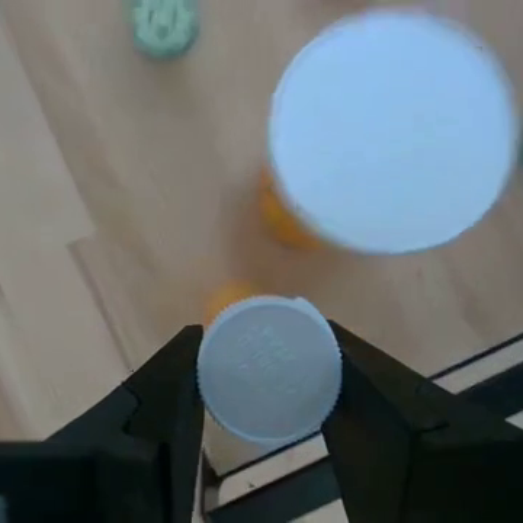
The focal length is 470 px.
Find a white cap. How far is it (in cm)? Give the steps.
Position in the image: (392, 125)
Endpoints: (269, 131), (517, 131)
Apparent size = 517 − 269 = 248 px
Real size ≈ 4.3 cm
Distance = focal length × real size ÷ apparent size = 470 × 4.3 ÷ 248 = 8.1 cm
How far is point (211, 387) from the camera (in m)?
0.080
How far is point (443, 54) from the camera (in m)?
0.082
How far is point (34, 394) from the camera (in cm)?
29.1
